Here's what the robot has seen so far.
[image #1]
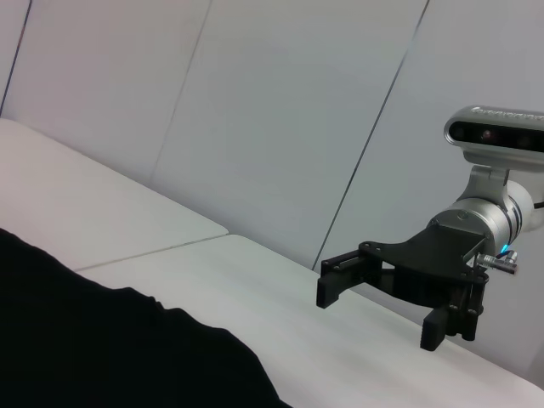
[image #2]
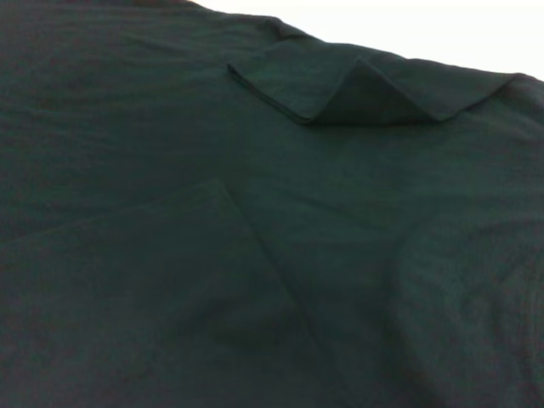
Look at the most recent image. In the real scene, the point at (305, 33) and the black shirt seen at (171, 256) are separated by three hundred six millimetres, point to point.
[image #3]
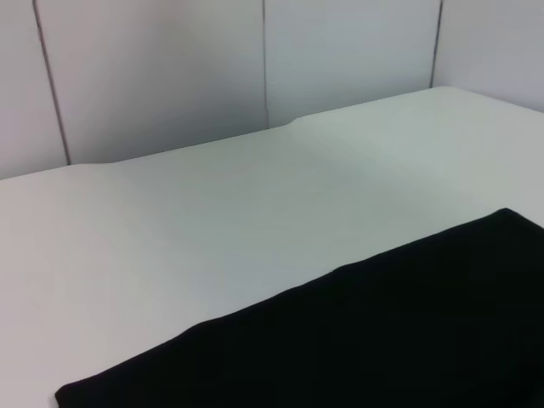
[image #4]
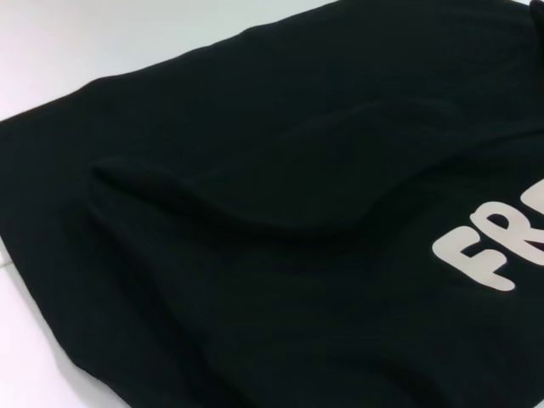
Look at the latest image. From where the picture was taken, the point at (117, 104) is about four hundred twenty-five millimetres away.
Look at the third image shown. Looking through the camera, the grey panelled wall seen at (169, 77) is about seven hundred eighty-one millimetres away.
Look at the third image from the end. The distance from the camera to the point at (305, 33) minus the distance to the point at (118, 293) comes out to two hundred thirty-four millimetres.
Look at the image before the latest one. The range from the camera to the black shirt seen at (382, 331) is four hundred fifty millimetres.
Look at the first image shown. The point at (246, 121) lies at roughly nine hundred seventy millimetres from the camera.
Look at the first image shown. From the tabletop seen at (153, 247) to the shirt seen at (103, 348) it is two hundred ninety-five millimetres.
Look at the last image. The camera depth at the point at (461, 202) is three hundred thirty-three millimetres.
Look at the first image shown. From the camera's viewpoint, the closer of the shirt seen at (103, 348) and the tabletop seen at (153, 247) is the shirt.
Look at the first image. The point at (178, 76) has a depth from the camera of one thousand three millimetres.
